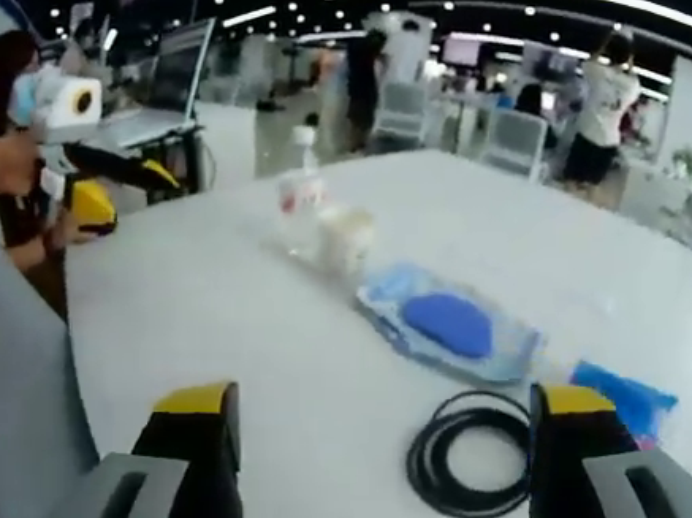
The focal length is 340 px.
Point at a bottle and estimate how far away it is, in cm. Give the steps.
Location: (300, 184)
Edges: (279, 193), (325, 193)
Span in pixels = 325 − 279 = 46 px
Actual span ≈ 6.2 cm
Distance from the camera = focal length × actual span ÷ span in pixels = 340 × 6.2 ÷ 46 = 45.8 cm
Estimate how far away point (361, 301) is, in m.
0.373
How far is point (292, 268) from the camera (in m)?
0.442
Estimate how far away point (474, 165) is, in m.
1.098
